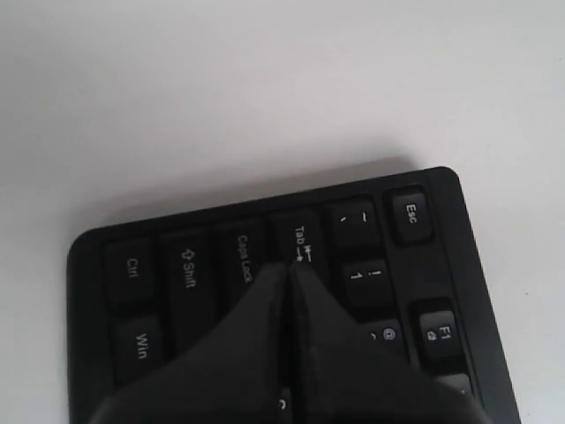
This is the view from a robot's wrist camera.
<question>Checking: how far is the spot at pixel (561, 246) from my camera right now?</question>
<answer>6.7 inches or so.</answer>
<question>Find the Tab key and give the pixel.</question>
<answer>(301, 238)</answer>
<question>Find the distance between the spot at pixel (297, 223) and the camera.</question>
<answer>Around 5.9 inches.</answer>
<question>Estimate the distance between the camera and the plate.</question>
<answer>I don't see a plate.</answer>
